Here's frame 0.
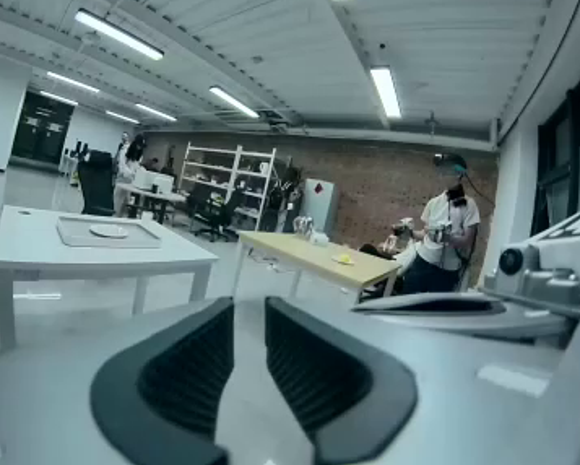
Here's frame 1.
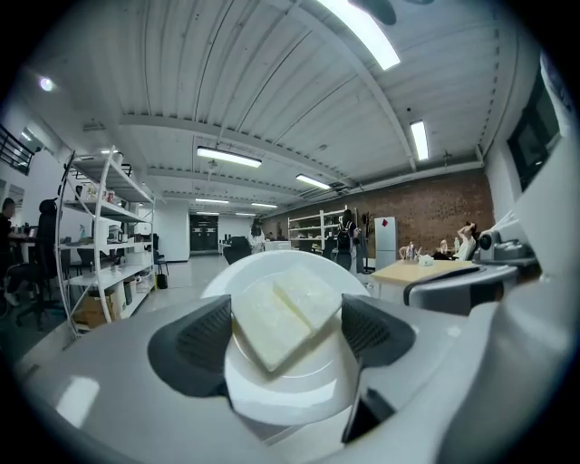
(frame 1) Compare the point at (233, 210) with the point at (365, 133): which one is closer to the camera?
The point at (365, 133)

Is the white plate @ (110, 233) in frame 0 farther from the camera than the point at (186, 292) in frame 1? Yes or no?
No

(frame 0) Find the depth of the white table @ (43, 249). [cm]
Approximately 39cm

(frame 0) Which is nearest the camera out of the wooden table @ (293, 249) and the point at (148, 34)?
The wooden table @ (293, 249)

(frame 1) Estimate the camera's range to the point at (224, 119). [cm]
Approximately 118cm

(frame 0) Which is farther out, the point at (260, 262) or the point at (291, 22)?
The point at (260, 262)

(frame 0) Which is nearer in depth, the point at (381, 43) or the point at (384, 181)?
The point at (381, 43)

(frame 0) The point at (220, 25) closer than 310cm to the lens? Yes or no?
Yes

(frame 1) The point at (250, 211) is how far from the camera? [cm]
Approximately 436cm

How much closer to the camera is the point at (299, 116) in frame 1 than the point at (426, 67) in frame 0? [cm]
42cm

